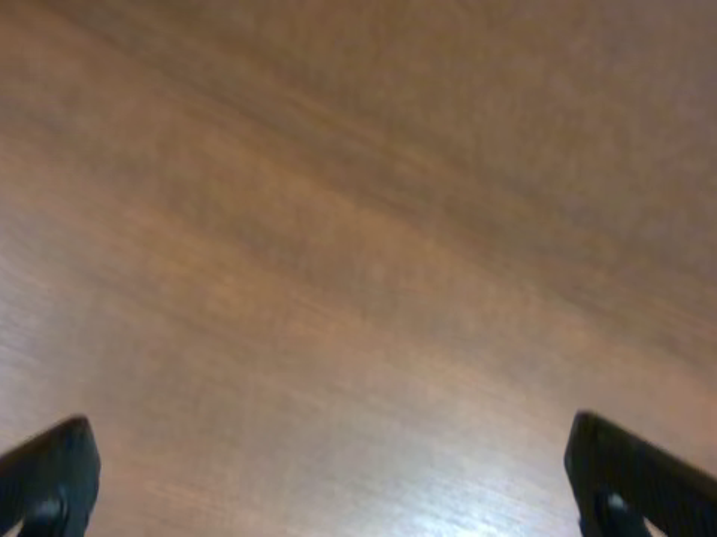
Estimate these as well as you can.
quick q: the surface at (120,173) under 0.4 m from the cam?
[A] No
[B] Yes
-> [B]
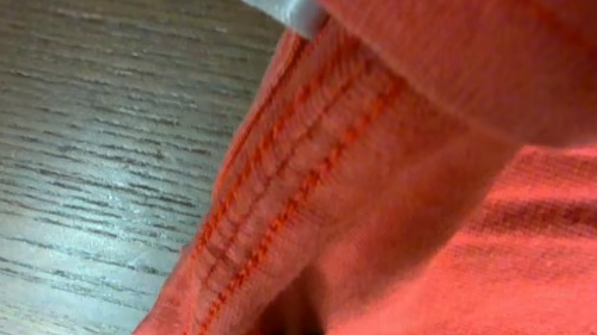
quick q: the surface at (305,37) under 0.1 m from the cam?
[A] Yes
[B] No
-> [A]
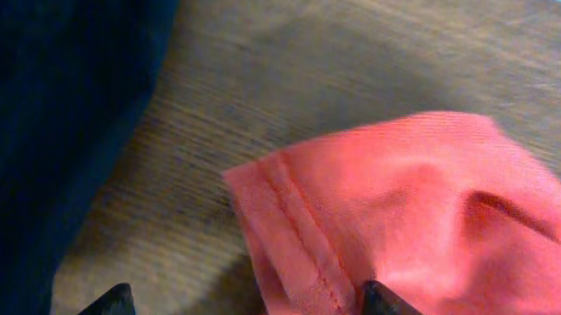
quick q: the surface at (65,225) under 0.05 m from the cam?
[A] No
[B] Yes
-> [A]
